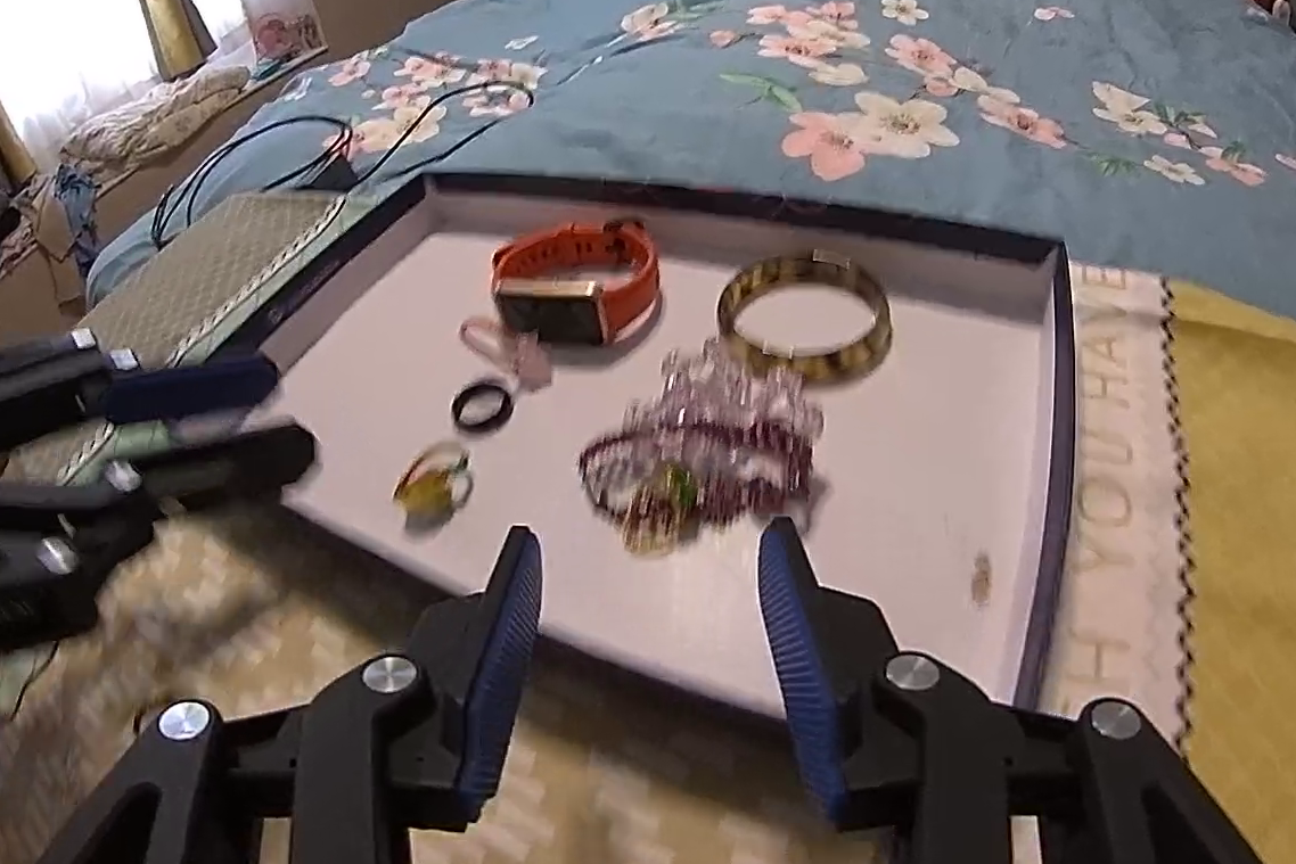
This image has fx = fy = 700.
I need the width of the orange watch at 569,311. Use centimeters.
roughly 6.1 centimetres

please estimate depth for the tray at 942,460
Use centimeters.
roughly 19.6 centimetres

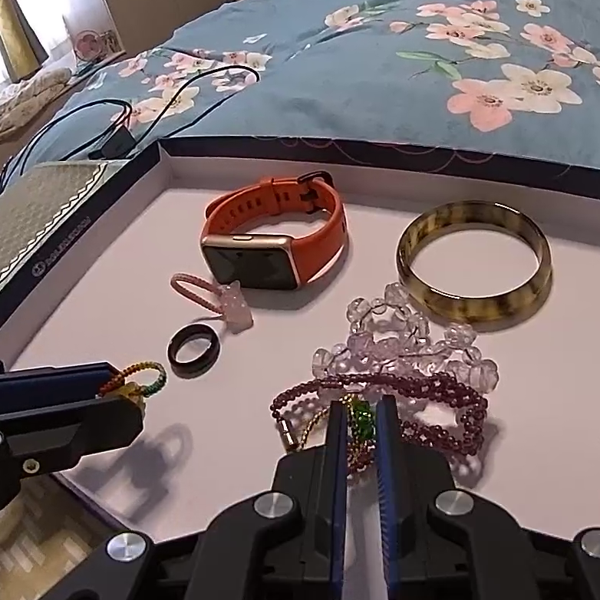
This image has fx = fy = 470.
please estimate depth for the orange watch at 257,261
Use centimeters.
roughly 18.7 centimetres

